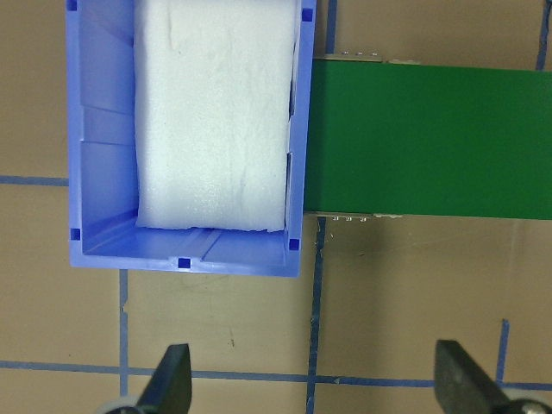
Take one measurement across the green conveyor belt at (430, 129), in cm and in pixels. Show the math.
Physical size: about 14.6 cm
Edge pixels: (428, 214), (432, 66)
Size in the image = sqrt((432 - 428)^2 + (214 - 66)^2) = 148 px
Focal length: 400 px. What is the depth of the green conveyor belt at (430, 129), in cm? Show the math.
Depth = focal length * physical size / size in the image = 400 * 14.6 / 148 = 39.5 cm
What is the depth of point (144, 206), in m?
0.447
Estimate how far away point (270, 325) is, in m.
0.502
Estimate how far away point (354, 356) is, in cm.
50.7
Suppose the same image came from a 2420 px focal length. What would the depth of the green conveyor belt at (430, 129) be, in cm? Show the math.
Depth = focal length * physical size / size in the image = 2420 * 14.6 / 148 = 238.7 cm
